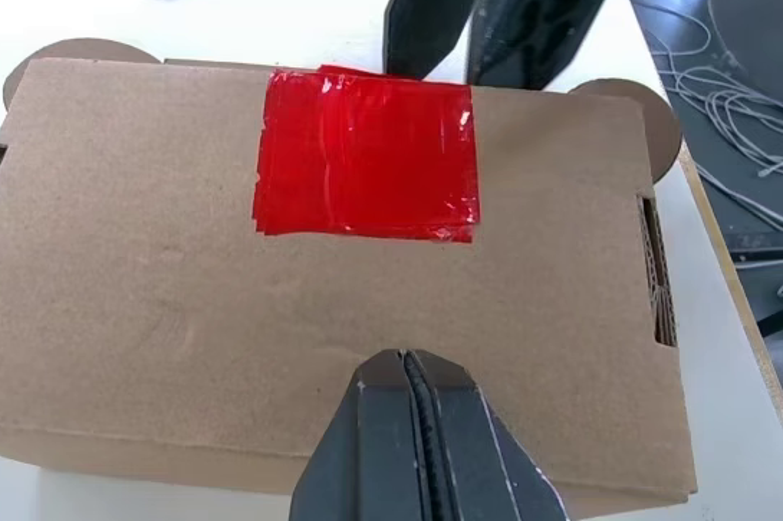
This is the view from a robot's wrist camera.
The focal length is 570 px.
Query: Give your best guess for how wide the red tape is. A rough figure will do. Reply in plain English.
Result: The estimated width of the red tape is 5 cm.
